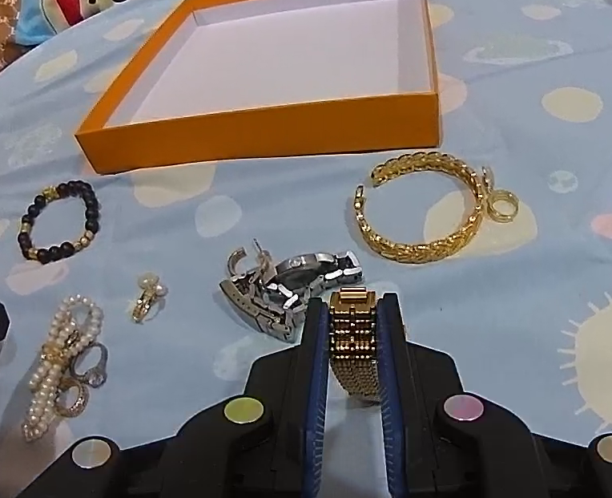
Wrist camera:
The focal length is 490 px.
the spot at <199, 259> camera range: 9.0 in
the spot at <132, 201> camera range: 10.5 in
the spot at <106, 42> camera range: 17.5 in
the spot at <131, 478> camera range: 2.7 in
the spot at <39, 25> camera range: 20.2 in
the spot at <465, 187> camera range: 8.6 in
